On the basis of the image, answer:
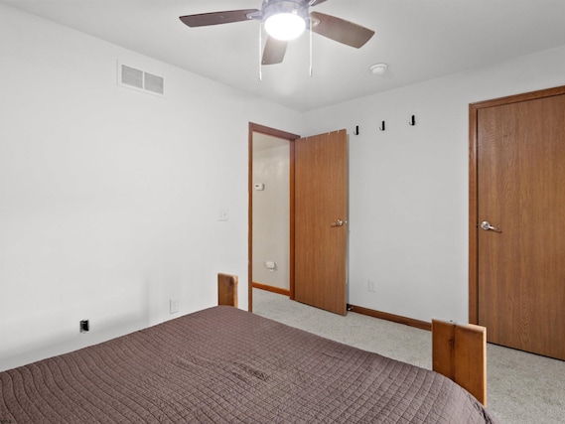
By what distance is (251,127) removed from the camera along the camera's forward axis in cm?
352

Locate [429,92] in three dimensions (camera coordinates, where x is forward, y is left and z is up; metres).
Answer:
(3.16, -1.45, 1.17)

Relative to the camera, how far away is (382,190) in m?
3.50

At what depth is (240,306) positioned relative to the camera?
133 inches

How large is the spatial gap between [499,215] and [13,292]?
3.65 metres

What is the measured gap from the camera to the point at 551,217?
253 cm

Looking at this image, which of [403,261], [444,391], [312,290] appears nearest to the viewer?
[444,391]

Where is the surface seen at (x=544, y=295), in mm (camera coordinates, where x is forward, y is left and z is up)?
(2560, -2102, -668)

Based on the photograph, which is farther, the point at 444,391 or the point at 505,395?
the point at 505,395

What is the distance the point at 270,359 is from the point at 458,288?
7.63 ft

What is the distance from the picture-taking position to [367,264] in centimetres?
363

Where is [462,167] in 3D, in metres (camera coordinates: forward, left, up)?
(2.96, -1.66, 0.41)

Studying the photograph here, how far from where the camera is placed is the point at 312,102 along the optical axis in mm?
3844

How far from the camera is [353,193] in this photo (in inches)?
148

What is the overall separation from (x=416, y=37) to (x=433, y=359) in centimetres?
216

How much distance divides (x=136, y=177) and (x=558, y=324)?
11.6 ft

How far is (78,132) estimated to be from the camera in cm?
228

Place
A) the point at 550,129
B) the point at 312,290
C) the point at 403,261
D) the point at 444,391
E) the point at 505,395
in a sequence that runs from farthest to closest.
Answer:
1. the point at 312,290
2. the point at 403,261
3. the point at 550,129
4. the point at 505,395
5. the point at 444,391

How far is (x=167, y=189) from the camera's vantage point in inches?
110

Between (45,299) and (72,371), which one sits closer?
(72,371)

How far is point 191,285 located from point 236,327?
4.33 feet

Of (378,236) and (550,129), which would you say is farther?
(378,236)

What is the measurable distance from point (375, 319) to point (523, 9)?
290 cm
